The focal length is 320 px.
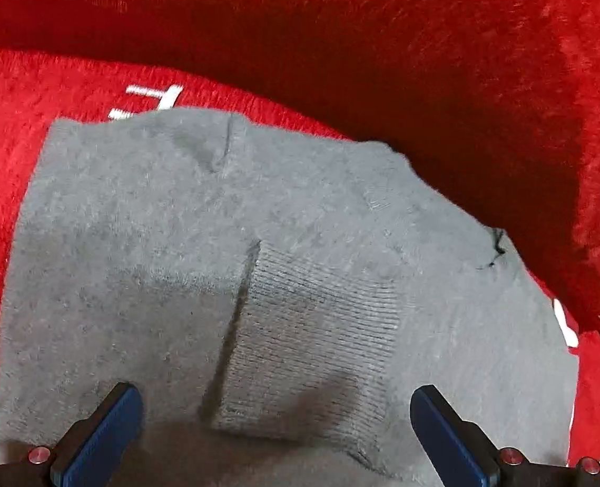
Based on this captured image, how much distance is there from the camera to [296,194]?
0.17 meters

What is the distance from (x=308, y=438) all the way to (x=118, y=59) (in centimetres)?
25.1

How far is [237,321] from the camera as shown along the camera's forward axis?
0.426 ft

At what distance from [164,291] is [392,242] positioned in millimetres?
127

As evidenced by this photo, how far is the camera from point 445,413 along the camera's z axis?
0.08 metres

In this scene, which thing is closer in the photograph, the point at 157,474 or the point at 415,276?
the point at 157,474

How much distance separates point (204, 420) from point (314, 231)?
10.3 centimetres

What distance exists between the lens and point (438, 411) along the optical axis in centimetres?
8.6

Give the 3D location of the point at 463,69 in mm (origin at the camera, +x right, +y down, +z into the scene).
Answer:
(84, -92, 133)

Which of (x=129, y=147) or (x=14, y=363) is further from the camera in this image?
(x=129, y=147)

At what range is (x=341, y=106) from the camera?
0.19 meters

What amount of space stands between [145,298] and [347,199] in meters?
0.12

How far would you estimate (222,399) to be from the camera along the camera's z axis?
0.12 metres

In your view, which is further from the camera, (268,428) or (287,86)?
(287,86)

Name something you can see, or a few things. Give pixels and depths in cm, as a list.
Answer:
- red sofa backrest (325, 28): 13.5 cm
- grey knit sweater (146, 270): 11.9 cm

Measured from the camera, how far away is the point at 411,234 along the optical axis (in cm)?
19.4

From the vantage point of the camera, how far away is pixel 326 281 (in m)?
0.15

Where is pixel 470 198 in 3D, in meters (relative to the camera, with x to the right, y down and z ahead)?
(0.136, -0.040, 0.230)
